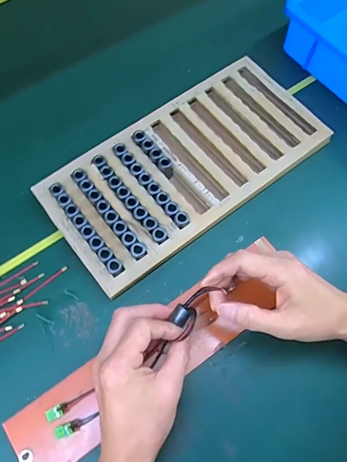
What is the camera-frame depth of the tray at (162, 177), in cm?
47.8
